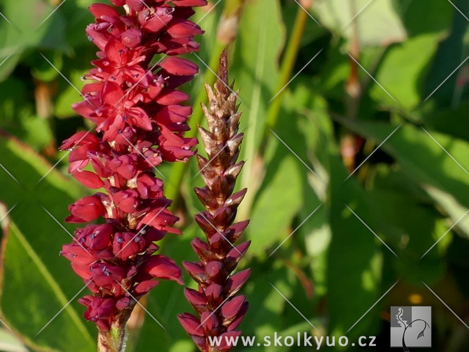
Q: How much further from the camera does the broad green leaf @ (257, 77) appear to be than the red flower spike @ (217, 228)? Use a full sentence.
A: Relative to the red flower spike @ (217, 228), the broad green leaf @ (257, 77) is further back by 6.3 inches.
Q: Between the green leaf @ (350, 258) and the surface at (160, 61), which is nearer the lens? Use a full sentence.
A: In the depth comparison of the surface at (160, 61) and the green leaf @ (350, 258), the closer one is the surface at (160, 61).
Q: depth from camera for the slender green stem @ (288, 65)
Use a full sentence.
A: Measured from the camera, the slender green stem @ (288, 65) is 14.4 inches away.
Q: Quick one: the green plant stalk @ (273, 112) or the surface at (18, 23), which is farther out from the camera? Use a full sentence.
A: Of the surface at (18, 23) and the green plant stalk @ (273, 112), the one with the larger depth is the surface at (18, 23).
Q: what is distance between the slender green stem @ (288, 65) and the green leaf @ (350, 258)
Use a full sentence.
A: The slender green stem @ (288, 65) and the green leaf @ (350, 258) are 3.3 inches apart.
Q: please estimate depth for the surface at (218, 185)
Use a full sentence.
A: The depth of the surface at (218, 185) is 9.0 inches.
Q: Please report the distance between the lens and the surface at (308, 148). Use a full sentence.
A: From the lens, the surface at (308, 148) is about 15.6 inches away.
Q: Calculate the distance from the red flower spike @ (217, 228) to the green plant stalk @ (273, 112). Use a full sentence.
A: The distance from the red flower spike @ (217, 228) to the green plant stalk @ (273, 112) is 5.4 inches.
